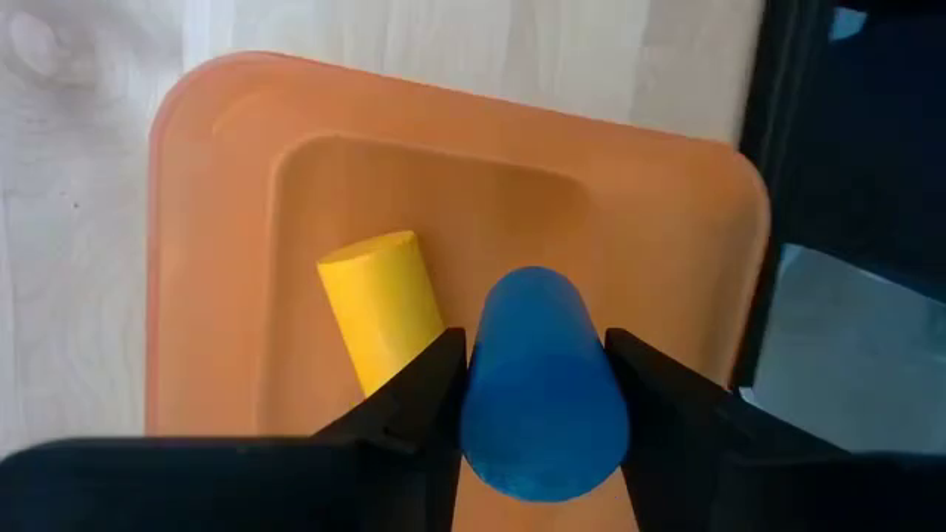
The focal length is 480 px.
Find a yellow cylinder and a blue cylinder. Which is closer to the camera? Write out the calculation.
Yellow cylinder: pixel (382, 308), depth ≈ 13.7 cm
Blue cylinder: pixel (540, 392), depth ≈ 7.6 cm
Compare the depths: 7.6 < 13.7
Answer: blue cylinder
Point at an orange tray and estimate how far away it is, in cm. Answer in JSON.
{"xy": [222, 222], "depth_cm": 15.0}
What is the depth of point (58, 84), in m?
0.133
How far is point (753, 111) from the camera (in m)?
0.181
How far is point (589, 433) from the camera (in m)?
0.075
